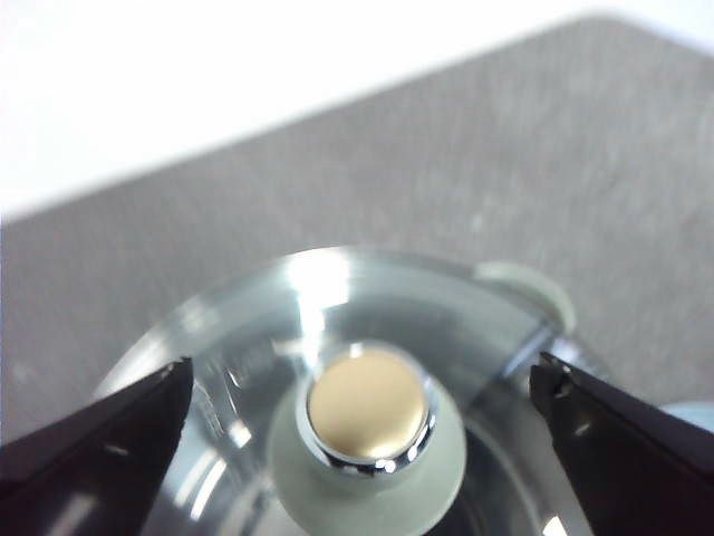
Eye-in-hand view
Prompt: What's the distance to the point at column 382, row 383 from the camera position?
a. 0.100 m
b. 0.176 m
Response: b

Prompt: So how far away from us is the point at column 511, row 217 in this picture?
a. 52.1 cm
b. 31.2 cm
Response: a

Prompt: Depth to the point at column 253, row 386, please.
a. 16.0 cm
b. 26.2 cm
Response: b

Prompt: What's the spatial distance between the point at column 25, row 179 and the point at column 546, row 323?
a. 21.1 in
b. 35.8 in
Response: a

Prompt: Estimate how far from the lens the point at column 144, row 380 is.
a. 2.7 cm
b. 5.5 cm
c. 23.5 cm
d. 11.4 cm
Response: d

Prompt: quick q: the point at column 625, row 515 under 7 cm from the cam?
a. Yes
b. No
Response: b

